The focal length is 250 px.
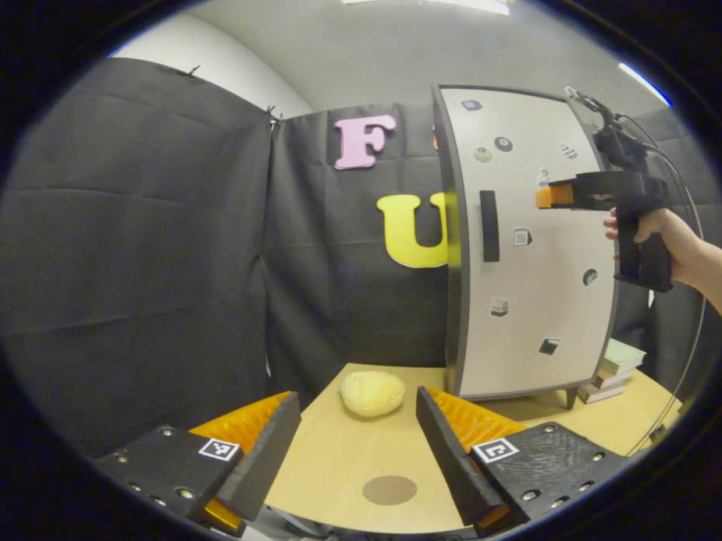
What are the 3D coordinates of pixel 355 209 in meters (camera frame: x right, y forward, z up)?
(-0.024, 1.085, 0.311)

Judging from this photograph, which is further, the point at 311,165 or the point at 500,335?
the point at 311,165

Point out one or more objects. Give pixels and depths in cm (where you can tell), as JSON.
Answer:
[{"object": "wooden table", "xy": [337, 462]}, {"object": "dark upright handle", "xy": [489, 225], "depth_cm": 49.5}, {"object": "cabinet", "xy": [532, 252], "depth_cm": 47.6}, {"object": "round brown coaster", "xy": [389, 489]}]

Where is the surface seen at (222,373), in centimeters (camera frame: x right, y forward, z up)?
(-58.3, 85.6, -49.4)

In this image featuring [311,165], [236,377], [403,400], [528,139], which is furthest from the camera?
[311,165]

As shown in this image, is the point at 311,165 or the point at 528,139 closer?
the point at 528,139

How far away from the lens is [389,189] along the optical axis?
106.0cm

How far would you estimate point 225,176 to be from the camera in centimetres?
96.1

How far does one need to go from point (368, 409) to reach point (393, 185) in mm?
1003

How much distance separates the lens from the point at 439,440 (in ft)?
0.32

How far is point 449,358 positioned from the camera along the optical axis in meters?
0.69

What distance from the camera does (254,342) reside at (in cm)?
103.9

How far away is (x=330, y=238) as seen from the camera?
110.1 centimetres

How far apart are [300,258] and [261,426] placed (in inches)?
41.76

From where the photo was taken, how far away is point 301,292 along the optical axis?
113.0 cm

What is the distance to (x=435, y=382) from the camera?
2.641 ft

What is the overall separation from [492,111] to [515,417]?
0.98 m

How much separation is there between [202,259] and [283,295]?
435 mm
